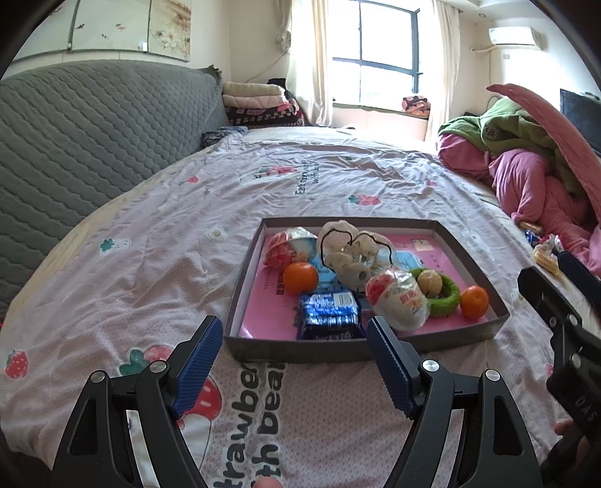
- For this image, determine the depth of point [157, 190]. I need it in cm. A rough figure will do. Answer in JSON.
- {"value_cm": 55}
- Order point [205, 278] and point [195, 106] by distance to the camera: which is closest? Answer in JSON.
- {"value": "point [205, 278]"}
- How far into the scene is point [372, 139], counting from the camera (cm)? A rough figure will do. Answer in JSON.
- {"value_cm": 119}
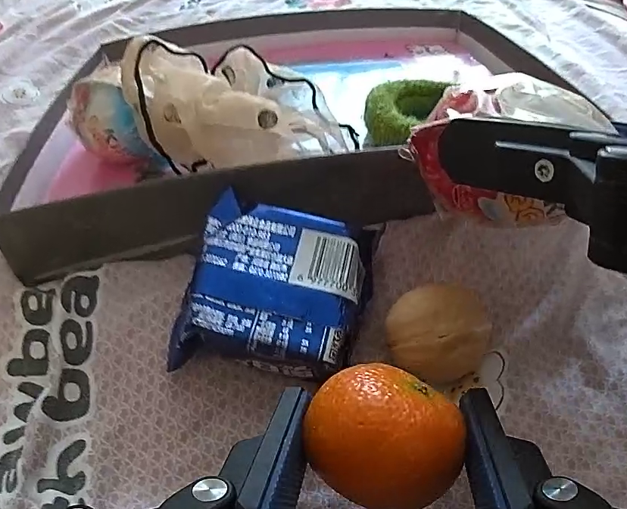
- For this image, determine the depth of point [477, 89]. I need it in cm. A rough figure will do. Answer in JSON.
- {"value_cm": 13}
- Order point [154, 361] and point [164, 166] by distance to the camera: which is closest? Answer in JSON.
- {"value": "point [154, 361]"}
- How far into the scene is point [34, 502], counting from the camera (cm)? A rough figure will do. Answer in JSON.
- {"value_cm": 12}
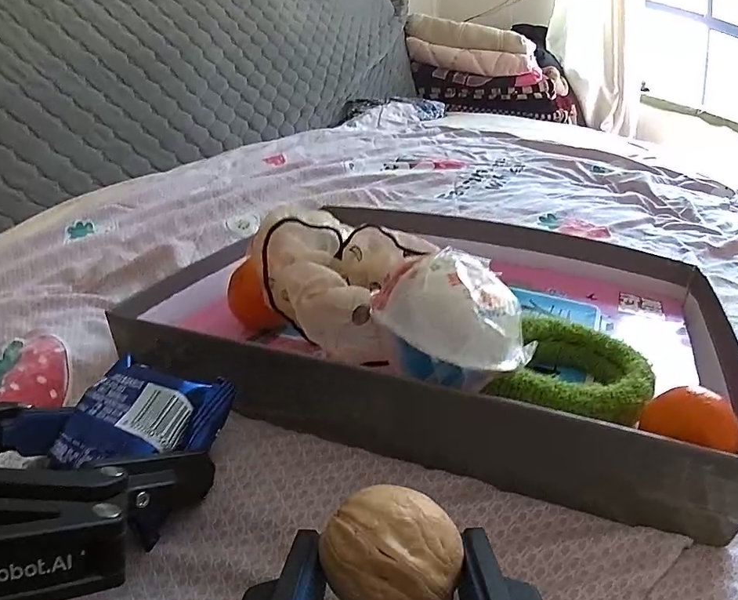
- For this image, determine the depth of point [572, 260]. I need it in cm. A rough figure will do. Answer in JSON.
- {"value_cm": 33}
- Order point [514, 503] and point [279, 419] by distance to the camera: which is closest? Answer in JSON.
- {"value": "point [514, 503]"}
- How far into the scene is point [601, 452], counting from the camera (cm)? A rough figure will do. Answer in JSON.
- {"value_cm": 13}
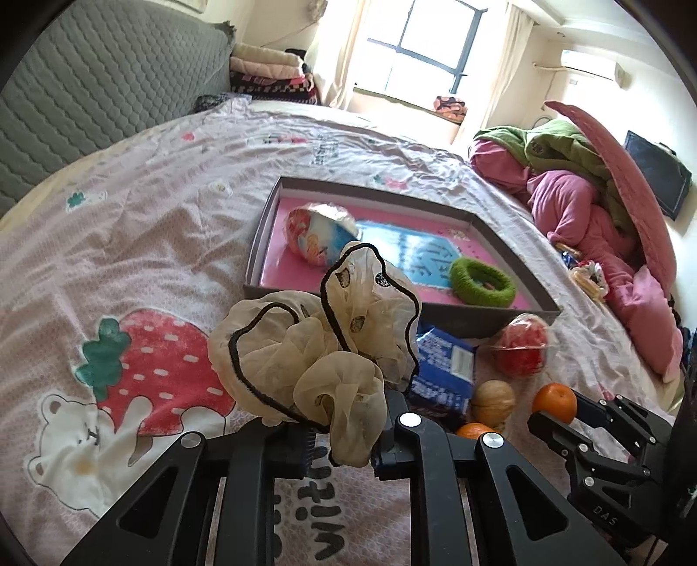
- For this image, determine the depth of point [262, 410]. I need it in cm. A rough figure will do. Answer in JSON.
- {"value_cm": 8}
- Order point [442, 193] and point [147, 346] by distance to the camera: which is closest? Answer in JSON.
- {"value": "point [147, 346]"}
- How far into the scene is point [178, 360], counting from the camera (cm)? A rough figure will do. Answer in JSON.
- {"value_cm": 13}
